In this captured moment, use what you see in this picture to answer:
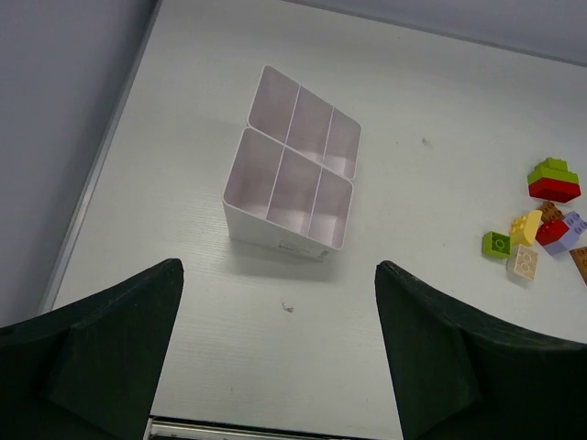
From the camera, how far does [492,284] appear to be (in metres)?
0.513

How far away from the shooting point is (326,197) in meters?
0.499

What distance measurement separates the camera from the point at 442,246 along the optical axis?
0.524 metres

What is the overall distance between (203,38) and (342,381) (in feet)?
1.897

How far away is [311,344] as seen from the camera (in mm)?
453

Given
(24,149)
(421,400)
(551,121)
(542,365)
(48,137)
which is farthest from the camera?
(551,121)

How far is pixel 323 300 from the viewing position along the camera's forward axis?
47.4 cm

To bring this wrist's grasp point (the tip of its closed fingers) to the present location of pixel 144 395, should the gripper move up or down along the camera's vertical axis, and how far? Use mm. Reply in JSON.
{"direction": "down", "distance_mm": 37}

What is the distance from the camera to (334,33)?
25.48 inches

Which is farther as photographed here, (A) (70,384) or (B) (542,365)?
(A) (70,384)

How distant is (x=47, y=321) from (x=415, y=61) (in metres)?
0.710

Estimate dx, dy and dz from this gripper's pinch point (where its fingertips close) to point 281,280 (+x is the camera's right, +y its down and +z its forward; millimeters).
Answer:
(-6, 56, 326)

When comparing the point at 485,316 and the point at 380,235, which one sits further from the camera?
the point at 380,235

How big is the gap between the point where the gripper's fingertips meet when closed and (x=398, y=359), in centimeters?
5.9

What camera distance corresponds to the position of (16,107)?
1.266 feet

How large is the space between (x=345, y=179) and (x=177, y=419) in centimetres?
34.6

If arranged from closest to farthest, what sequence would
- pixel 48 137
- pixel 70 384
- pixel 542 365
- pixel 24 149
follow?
pixel 542 365 < pixel 70 384 < pixel 24 149 < pixel 48 137

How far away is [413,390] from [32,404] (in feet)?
0.302

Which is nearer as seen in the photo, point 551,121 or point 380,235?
point 380,235

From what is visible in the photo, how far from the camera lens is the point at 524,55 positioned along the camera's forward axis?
69.3cm

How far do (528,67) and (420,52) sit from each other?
8.70 inches

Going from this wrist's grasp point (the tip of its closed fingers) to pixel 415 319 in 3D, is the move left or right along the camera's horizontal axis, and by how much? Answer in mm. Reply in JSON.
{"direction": "right", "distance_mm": 41}

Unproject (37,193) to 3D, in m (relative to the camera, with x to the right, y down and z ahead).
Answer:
(-0.317, -0.040, 0.444)

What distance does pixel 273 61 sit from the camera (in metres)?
0.605

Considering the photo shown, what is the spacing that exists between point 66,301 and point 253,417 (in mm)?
266

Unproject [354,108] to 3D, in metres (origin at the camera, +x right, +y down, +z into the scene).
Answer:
(0.107, -0.194, 0.592)

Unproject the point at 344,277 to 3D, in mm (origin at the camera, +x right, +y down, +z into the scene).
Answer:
(74, 70, 488)
